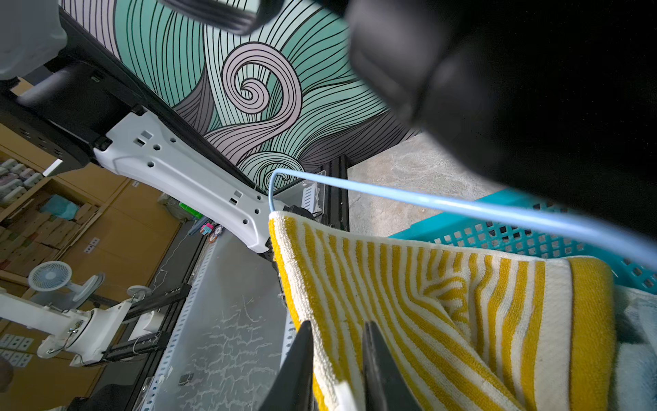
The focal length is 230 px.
Query: I'd like the distance from the camera to point (458, 309). Roughly is fine. Answer in a sentence.
Result: The distance between the lens and point (458, 309) is 208 millimetres.
Query: I'm trying to figure out if point (235, 361) or point (260, 234) is closer to the camera. Which? Answer in a sentence.
Result: In the depth comparison of point (235, 361) and point (260, 234), the closer one is point (260, 234).
Query: What's the distance from my viewpoint to point (246, 313)? Roughly is fine. Answer in a sentence.
Result: Along the camera's viewing axis, point (246, 313) is 476 millimetres out.
Query: What depth would a depth sensor at the camera report for point (103, 87)? Roughly is fine. Answer in a sentence.
Result: From the viewpoint of this photo, point (103, 87) is 231 millimetres away.
Query: Can you estimate how far point (458, 309) is from point (103, 87)? Roughly is fine. Answer in a sentence.
Result: In the real scene, point (103, 87) and point (458, 309) are separated by 397 millimetres, point to point.
Query: Is point (523, 350) more in the foreground than point (469, 252)? Write 1 for yes and 0 for no.
Result: 1
Query: What's the straight distance from point (246, 313) over to point (469, 252)? Roughly is fine. Answer in a sentence.
Result: The straight-line distance between point (246, 313) and point (469, 252) is 435 millimetres.
